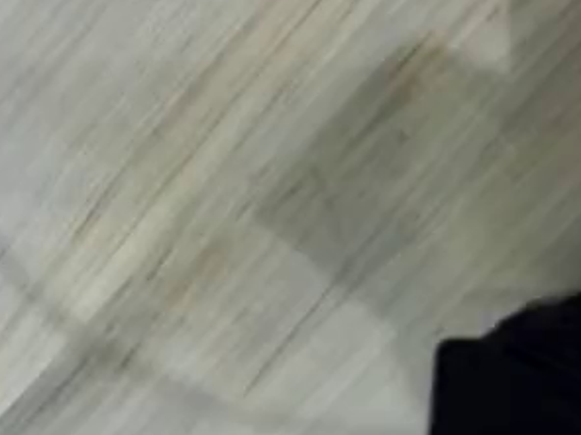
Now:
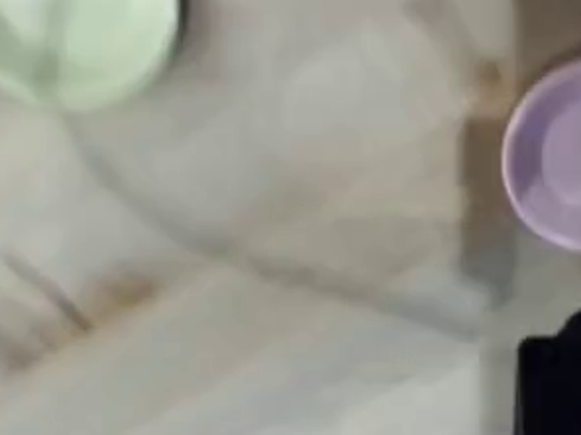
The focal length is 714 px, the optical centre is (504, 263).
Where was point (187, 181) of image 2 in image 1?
out of view
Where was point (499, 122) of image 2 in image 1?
out of view
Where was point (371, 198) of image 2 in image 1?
out of view
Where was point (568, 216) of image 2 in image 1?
out of view
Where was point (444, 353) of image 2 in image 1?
out of view
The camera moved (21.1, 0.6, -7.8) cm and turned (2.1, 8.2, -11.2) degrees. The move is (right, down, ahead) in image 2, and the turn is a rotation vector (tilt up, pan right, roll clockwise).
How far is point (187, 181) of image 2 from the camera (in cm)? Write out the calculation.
In image 1: out of view, so can't triangulate
Depth ≈ 27.8 cm
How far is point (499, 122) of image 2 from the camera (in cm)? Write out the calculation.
In image 1: out of view, so can't triangulate
Depth ≈ 28.3 cm
